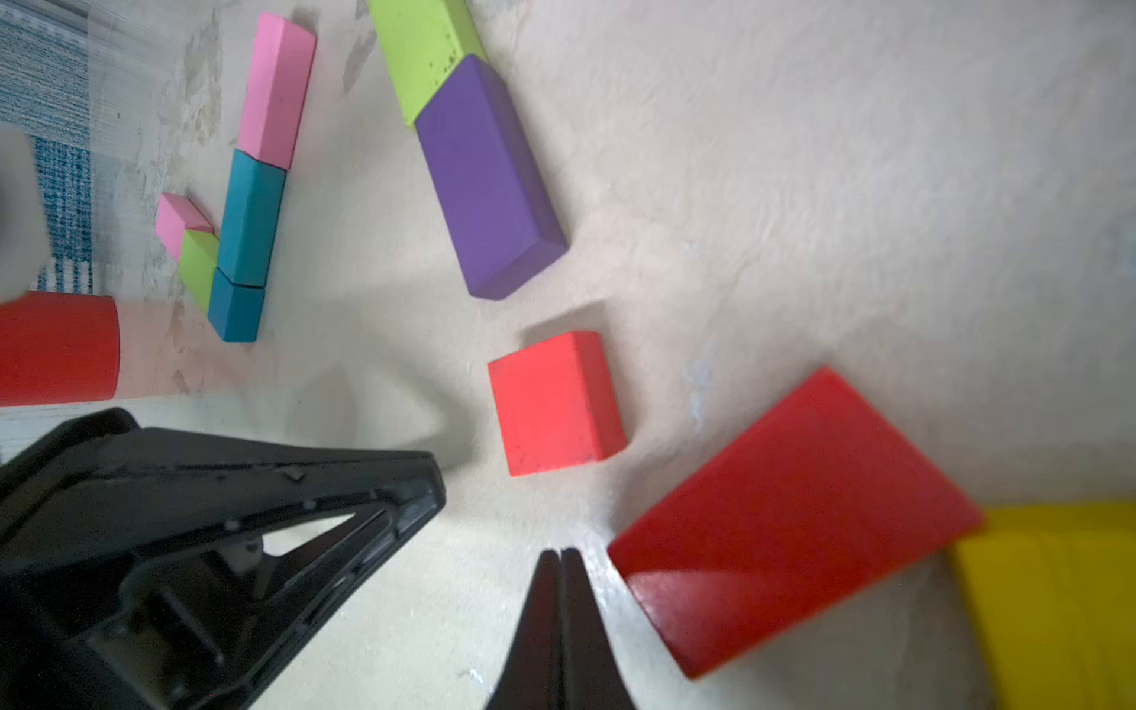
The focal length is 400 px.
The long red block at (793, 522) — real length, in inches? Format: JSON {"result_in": 2.3}
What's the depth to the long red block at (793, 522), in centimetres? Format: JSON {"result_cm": 7.3}
